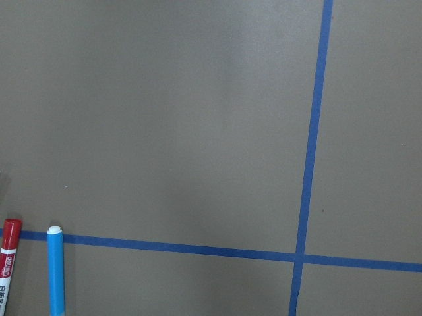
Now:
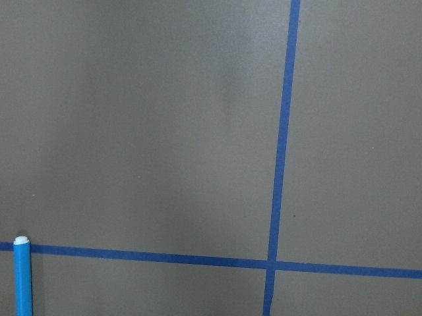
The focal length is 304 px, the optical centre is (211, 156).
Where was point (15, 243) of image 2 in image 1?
[49, 232]
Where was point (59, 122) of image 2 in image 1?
[92, 114]
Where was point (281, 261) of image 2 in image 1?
[309, 255]
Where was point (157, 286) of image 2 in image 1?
[186, 277]
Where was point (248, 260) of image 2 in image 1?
[277, 253]
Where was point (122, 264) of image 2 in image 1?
[152, 255]
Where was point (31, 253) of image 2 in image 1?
[64, 243]
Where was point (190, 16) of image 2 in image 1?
[223, 11]
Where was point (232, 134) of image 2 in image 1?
[263, 129]
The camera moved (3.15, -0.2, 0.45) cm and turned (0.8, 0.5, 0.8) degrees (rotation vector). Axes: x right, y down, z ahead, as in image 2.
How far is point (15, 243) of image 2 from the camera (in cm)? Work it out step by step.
Match in image 1: (49, 232)
Lens distortion: small
Without the rotation = (49, 232) rotated by (-0.8, -0.5, -0.8) degrees = (46, 239)
Parallax in x = 46 - 15 = 31 px
Pixels from centre = 46 - 211 = -165 px
Depth = (focal length × move right - pixels from centre × move ahead) / parallax = (304 × 3.15 - (-165) × 0.45) / 31 = (957.6 - (-74.25)) / 31 = 1031.85 / 31 = 33.3 cm
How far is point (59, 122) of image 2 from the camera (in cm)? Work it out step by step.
Match in image 1: (92, 114)
Lens distortion: small
Without the rotation = (92, 114) rotated by (-0.8, -0.5, -0.8) degrees = (89, 120)
Parallax in x = 89 - 59 = 30 px
Pixels from centre = 89 - 211 = -122 px
Depth = (focal length × move right - pixels from centre × move ahead) / parallax = (304 × 3.15 - (-122) × 0.45) / 30 = (957.6 - (-54.9)) / 30 = 1012.5 / 30 = 33.8 cm
